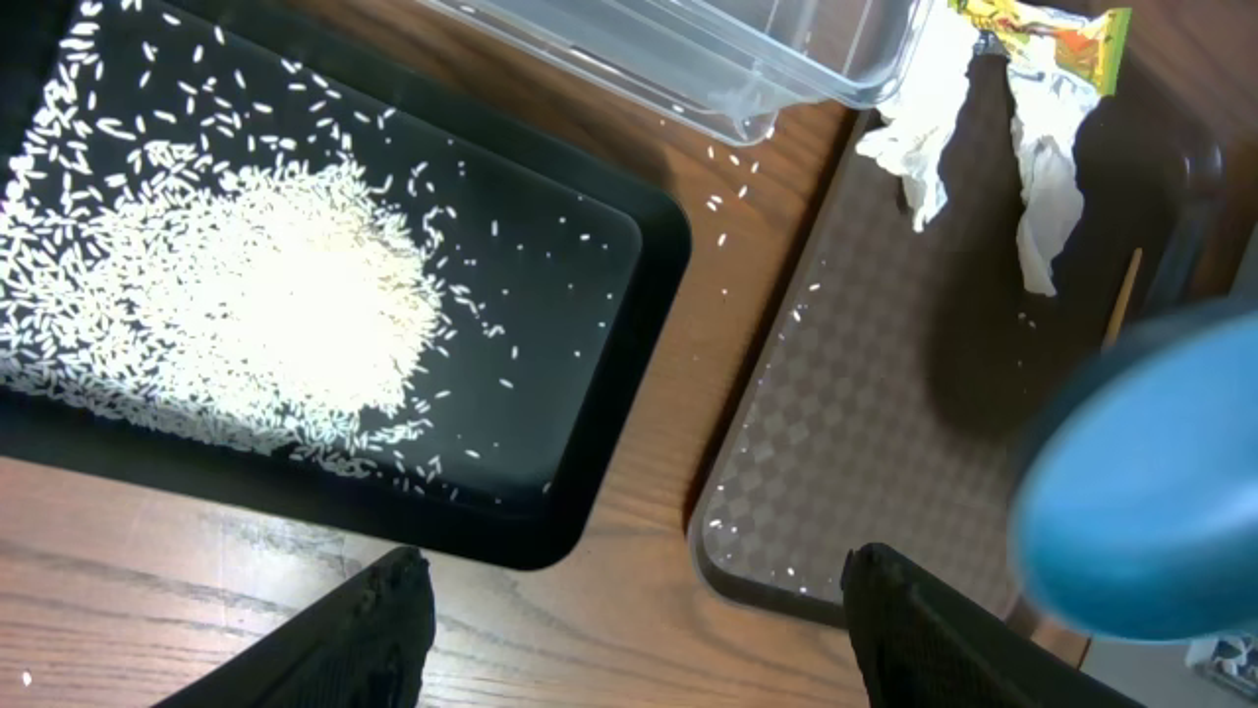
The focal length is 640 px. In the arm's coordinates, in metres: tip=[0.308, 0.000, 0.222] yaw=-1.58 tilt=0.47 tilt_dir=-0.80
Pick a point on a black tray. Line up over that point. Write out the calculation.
Black tray: at (500, 512)
Going straight down, the gripper lands at: (470, 364)
Offset right in the image ≈ 0.013 m
Offset up in the image ≈ -0.077 m
Image right, in the arm's axes = (cos(yaw), sin(yaw)) = (cos(-1.58), sin(-1.58)) = (-0.009, -1.000)
Image up, in the arm's axes = (-sin(yaw), cos(yaw)) = (1.000, -0.009)
Move = offset right × image right + offset up × image up = 0.013 × (-0.009, -1.000) + (-0.077) × (1.000, -0.009) = (-0.077, -0.012) m
Goal = tip + move = (0.308, 0.000) + (-0.077, -0.012) = (0.231, -0.012) m
Distance to move = √((-0.077)² + (-0.012)²) = 0.078 m
Lined up already (within 0.02 m)? 0.078 ≥ 0.02, so no
